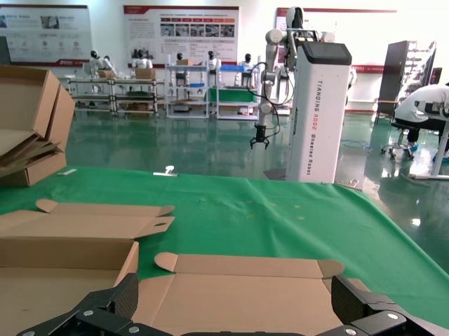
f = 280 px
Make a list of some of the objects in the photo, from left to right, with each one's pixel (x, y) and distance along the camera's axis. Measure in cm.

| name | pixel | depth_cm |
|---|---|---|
| brown cardboard box | [36, 117] | 68.2 |
| white wall poster | [48, 36] | 582.5 |
| brown cardboard box | [50, 260] | 43.2 |
| brown cardboard box | [109, 74] | 582.6 |
| brown cardboard box | [133, 106] | 606.2 |
| brown cardboard box | [140, 73] | 576.1 |
| white wall poster | [158, 31] | 586.7 |
| white metal clip | [169, 169] | 88.3 |
| white metal shelf | [174, 92] | 604.9 |
| brown cardboard box | [179, 62] | 583.9 |
| brown cardboard box | [205, 293] | 38.9 |
| white metal shelf | [255, 116] | 568.6 |
| white wall poster | [367, 33] | 531.9 |
| black office chair | [399, 145] | 347.0 |

